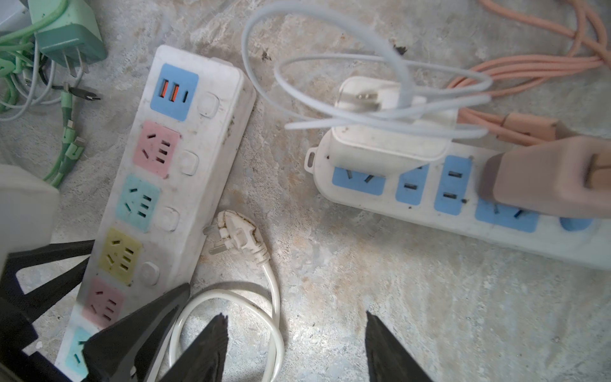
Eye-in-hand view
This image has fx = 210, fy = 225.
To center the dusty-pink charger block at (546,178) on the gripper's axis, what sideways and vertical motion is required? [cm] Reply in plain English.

The in-plane displacement from the gripper axis to the dusty-pink charger block at (546,178) amounts to 11.2 cm right and 5.6 cm up.

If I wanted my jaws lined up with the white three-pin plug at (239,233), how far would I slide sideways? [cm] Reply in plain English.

The off-center distance of the white three-pin plug at (239,233) from the gripper centerline is 4.3 cm left.

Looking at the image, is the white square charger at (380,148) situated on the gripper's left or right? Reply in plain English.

For alignment with the white square charger at (380,148), the direction of travel is right.

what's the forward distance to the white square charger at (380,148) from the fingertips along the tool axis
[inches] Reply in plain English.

The fingertips would come level with the white square charger at (380,148) after a forward move of 1.0 in.

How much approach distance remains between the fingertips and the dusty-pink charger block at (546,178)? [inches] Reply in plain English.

The forward distance from the fingertips along the tool axis to the dusty-pink charger block at (546,178) is 1.0 in.

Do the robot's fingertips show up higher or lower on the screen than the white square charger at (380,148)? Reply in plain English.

In the picture, the robot's fingertips appear lower than the white square charger at (380,148).

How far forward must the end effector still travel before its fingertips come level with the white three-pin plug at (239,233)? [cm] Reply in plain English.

The gripper's remaining advance to be level with the white three-pin plug at (239,233) is 8.6 cm.

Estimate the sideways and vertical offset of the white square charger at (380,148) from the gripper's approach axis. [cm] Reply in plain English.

To center the white square charger at (380,148) on the tool axis, the gripper moves 3.6 cm right and 6.8 cm up.

